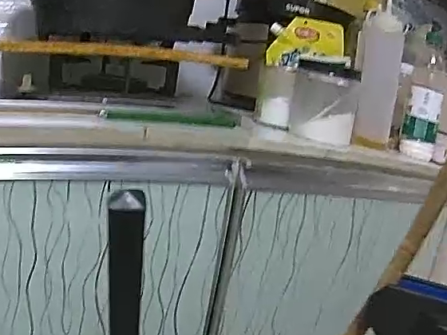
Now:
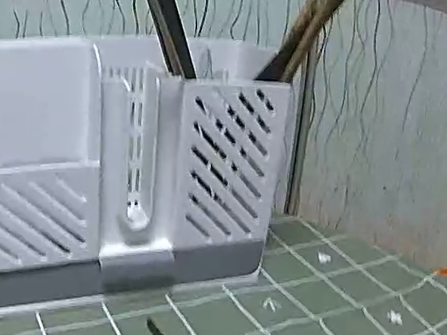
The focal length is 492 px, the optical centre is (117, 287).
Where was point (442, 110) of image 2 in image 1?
[359, 298]
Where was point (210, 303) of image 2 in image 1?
out of view
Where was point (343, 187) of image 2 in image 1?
out of view
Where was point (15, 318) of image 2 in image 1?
out of view
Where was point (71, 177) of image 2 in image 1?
out of view
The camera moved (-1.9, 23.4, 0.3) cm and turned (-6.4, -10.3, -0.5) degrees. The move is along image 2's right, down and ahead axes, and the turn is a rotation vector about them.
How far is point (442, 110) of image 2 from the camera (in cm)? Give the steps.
Match in image 1: (359, 298)
Lens distortion: too large to triangulate
Estimated depth: about 63.8 cm
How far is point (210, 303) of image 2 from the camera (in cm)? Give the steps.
Match in image 1: out of view, so can't triangulate
Estimated depth: about 36.5 cm
